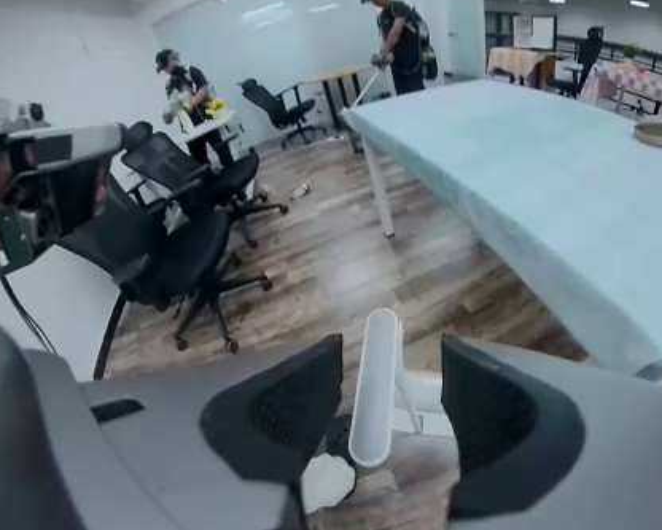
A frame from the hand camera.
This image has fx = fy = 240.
Q1. Looking at this photo, is the surface at [530, 309] farther from the camera than the surface at [522, 31]? (Y/N)
A1. N

Q2. The surface at [182, 99] closer than the surface at [257, 341]? (Y/N)
A2. N

Q3. Depth check: is the surface at [497, 85] in front of the surface at [317, 217] from the camera's point of view? (Y/N)
A3. Y

Q4. depth from camera for the surface at [428, 59]
(in m) Just the number.
A4. 1.77

Q5. Tell me the distance between the surface at [428, 59] and the surface at [257, 341]. (in m) Just the number.
A5. 2.85

